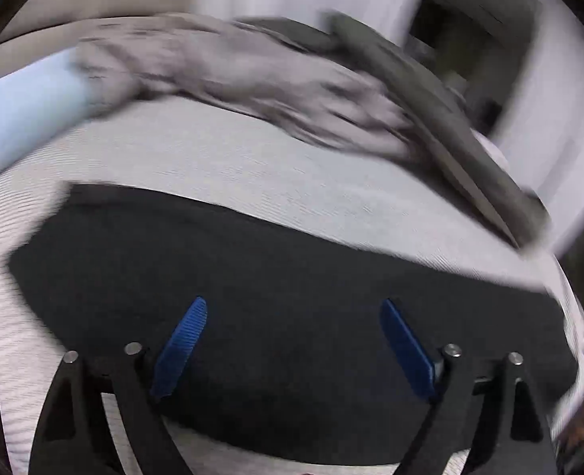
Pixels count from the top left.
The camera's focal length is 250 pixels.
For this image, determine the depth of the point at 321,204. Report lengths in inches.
17.4 inches
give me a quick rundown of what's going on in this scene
a dark piece of cloth is spread out on a light-coloured bed, with two dark grippers with blue parts reaching in from the bottom edge. behind it there's some bunched-up greyish fabric and a long dark shape lying at an angle. the background is pretty blurry.
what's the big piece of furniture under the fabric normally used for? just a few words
sleeping or resting on
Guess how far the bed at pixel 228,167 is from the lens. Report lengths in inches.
17.2 inches
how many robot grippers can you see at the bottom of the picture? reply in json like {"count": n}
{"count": 2}
